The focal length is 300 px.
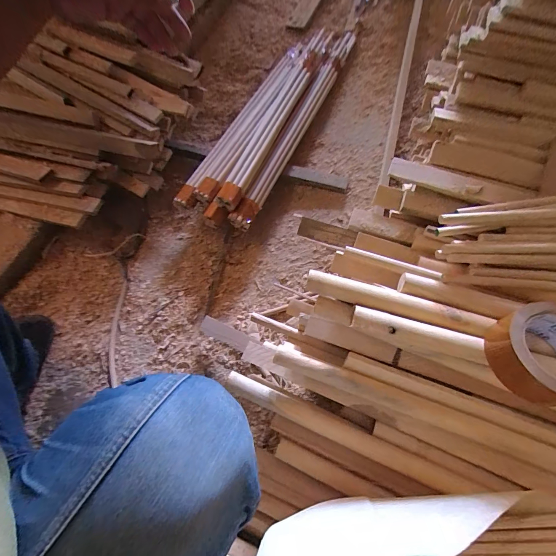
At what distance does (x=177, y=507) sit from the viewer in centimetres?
18.1

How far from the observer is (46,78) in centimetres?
78.2

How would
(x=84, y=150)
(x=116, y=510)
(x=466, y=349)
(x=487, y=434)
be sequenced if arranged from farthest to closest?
(x=84, y=150) → (x=487, y=434) → (x=466, y=349) → (x=116, y=510)

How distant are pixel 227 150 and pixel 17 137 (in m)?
0.54

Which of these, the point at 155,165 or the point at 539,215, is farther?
the point at 155,165

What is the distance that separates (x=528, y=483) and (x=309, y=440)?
0.969 ft

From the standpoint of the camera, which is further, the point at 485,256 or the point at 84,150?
the point at 84,150

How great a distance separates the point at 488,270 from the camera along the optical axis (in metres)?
0.41

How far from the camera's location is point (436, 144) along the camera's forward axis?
0.48m

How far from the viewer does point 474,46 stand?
45.8cm

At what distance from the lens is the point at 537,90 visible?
0.48 metres

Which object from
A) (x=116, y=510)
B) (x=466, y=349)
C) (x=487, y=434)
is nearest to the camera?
(x=116, y=510)

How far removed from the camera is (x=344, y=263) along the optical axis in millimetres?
477

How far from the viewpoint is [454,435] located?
43.0 centimetres

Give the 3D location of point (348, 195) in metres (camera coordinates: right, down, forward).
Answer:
(0.178, -0.210, 0.773)

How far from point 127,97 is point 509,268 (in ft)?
2.81

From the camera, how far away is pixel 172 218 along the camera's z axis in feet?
2.67

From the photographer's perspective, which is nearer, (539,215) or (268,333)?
(539,215)

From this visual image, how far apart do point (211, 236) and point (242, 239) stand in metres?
0.08

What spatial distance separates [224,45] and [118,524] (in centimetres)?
122.1

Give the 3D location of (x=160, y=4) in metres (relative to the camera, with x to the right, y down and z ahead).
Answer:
(-0.137, -0.319, 0.358)

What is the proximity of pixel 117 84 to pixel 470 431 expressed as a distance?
3.265ft

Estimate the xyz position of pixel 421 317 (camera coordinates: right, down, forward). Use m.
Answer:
(0.185, 0.051, 0.392)
